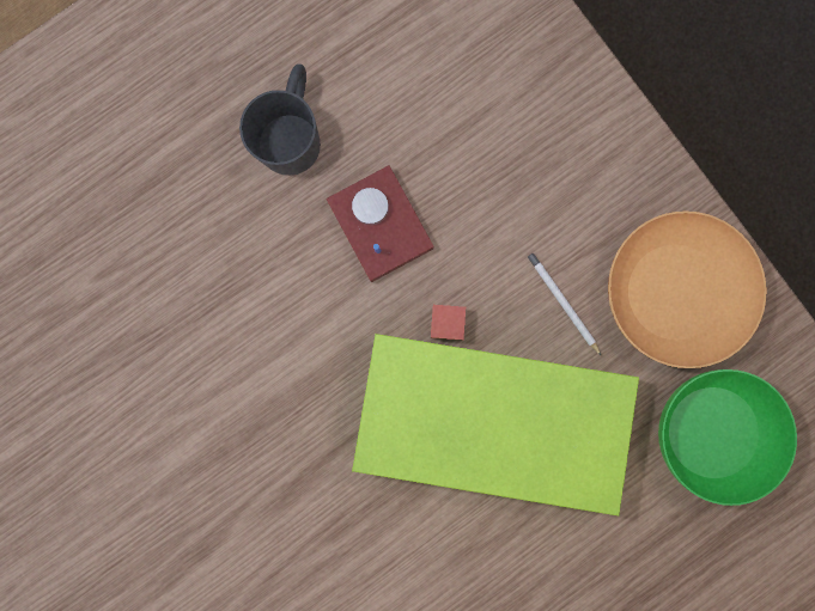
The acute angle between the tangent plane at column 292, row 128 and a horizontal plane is 0 degrees.
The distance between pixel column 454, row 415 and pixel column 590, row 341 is 16.1 centimetres.
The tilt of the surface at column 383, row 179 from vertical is 90 degrees.
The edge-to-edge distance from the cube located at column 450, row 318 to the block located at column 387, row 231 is 5.0 centimetres.
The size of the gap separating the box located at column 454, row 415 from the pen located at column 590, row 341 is 1.5 centimetres.
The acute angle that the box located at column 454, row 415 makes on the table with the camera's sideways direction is 9 degrees.
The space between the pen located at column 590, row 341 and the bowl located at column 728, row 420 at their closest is 7.6 centimetres.
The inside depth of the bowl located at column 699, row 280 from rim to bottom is 3.8 centimetres.
